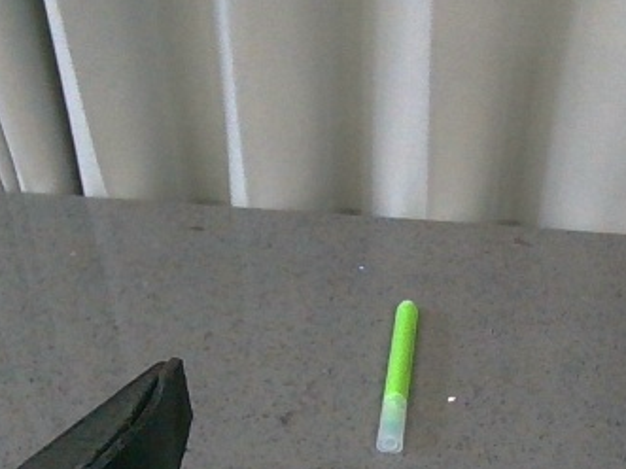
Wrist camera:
Operator: Which is nearer to the camera, would you say: the spot at (592, 320) or the spot at (135, 458)? Tell me briefly.
Robot: The spot at (135, 458), by the look of it.
Operator: How much farther away does the spot at (218, 299) sit than the spot at (65, 451), in cm? Roughly is fine. Tell me briefly.
Robot: Roughly 50 cm.
Operator: From where this photo was taken, how far away is the spot at (31, 371), in cm? Roughly is fine. Tell me briefly.
Robot: About 52 cm from the camera.
Operator: Range to the spot at (568, 55), in cm? Roughly is fine. Answer in a sentence.
Robot: It's about 59 cm away.
Operator: How far into the scene is the spot at (492, 120), counting from the camera, in cm? Roughly is fine. Answer in a sentence.
Robot: Its depth is about 62 cm.
